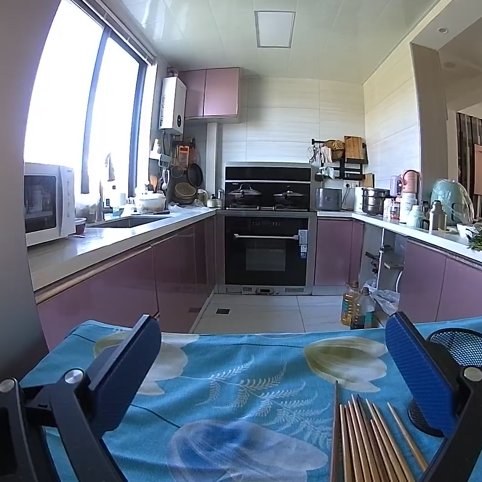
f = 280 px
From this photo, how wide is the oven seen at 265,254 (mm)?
854 mm wide.
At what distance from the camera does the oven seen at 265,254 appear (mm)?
Its depth is about 2474 mm.
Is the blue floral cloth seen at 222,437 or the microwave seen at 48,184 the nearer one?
I'd say the blue floral cloth.
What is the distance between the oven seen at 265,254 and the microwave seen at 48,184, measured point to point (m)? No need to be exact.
About 1.97 m.
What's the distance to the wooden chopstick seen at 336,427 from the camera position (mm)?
229 mm.
